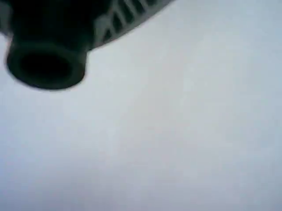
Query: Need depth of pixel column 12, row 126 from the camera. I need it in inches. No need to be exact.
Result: Pixel column 12, row 126 sits about 9 inches away.
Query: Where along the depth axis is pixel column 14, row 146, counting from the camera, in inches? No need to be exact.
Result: Roughly 9 inches.
